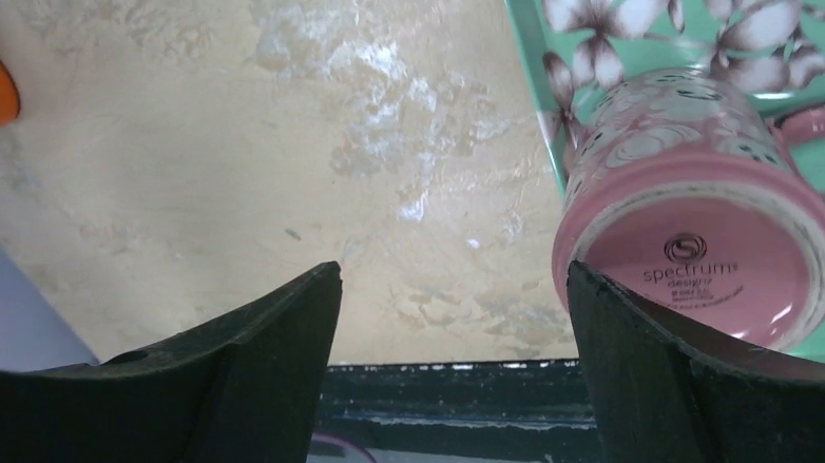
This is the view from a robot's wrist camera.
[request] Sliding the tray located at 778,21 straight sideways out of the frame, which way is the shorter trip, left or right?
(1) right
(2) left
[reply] (1)
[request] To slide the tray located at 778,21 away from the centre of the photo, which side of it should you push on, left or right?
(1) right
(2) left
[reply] (2)
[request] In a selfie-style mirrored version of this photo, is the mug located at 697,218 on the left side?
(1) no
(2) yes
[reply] (2)
